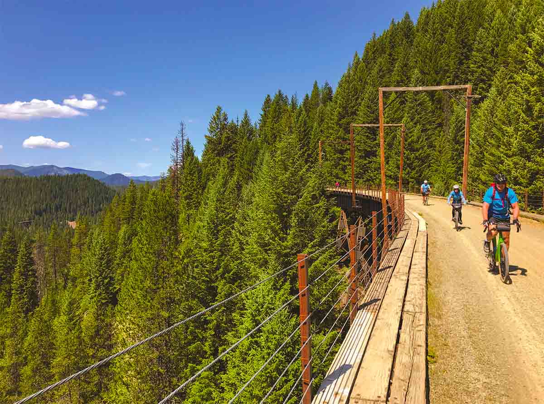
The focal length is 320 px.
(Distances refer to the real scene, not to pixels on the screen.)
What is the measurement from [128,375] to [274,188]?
62.7 ft

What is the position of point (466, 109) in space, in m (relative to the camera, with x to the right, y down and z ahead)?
(11.10, -5.30, 18.06)

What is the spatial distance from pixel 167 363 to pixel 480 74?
6835 cm

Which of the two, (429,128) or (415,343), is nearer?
(415,343)

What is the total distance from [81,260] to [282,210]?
203 feet

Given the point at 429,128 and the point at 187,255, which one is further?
the point at 429,128

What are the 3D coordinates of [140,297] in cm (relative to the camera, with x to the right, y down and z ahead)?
(-1210, 878, 2922)

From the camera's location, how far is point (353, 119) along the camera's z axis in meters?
64.1

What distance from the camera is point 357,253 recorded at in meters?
17.2

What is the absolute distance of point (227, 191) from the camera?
132ft

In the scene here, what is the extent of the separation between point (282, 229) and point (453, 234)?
555 inches

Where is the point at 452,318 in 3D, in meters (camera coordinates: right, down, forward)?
(3.14, 2.03, 5.51)

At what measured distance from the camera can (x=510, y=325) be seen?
5238 mm

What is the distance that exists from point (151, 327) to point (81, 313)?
83.7 feet

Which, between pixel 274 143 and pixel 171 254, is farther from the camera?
pixel 274 143

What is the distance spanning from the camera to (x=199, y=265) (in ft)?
90.0

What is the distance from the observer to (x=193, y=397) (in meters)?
21.5

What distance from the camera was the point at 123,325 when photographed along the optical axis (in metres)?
28.5

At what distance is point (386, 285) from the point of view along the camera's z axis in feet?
21.7

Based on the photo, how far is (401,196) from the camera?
18.9 meters

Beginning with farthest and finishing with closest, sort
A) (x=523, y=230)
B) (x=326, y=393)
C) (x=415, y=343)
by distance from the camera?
1. (x=523, y=230)
2. (x=415, y=343)
3. (x=326, y=393)

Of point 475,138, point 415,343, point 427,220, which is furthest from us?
point 475,138

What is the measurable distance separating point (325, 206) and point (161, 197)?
57.3ft
